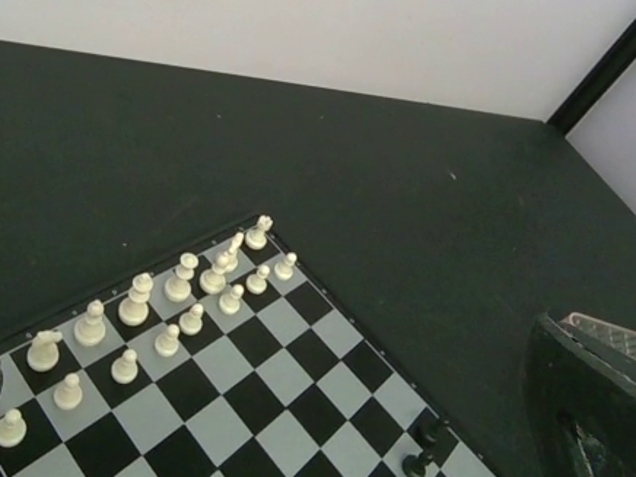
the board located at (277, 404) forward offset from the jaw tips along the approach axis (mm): 195
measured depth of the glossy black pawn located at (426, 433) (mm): 391
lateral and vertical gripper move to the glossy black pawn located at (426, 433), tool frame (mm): right 112, then down 271
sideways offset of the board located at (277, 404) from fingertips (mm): right 9
